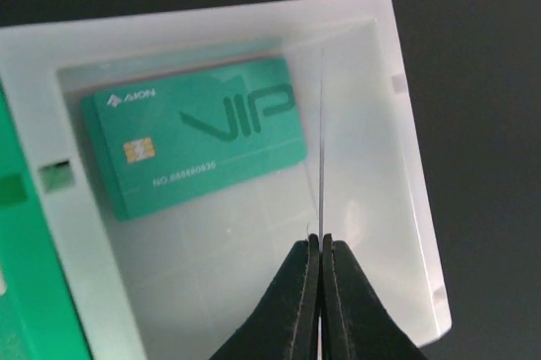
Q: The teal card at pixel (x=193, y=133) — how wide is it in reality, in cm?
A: About 5.4 centimetres across.
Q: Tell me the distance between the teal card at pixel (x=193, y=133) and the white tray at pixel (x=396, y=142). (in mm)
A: Roughly 88 millimetres in a straight line.
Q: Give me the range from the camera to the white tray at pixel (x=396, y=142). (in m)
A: The camera is 0.151 metres from the white tray at pixel (x=396, y=142).
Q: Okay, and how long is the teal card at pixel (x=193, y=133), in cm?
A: 9.0 centimetres, roughly.
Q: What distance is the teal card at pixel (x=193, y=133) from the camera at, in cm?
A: Somewhere near 17.2 centimetres.
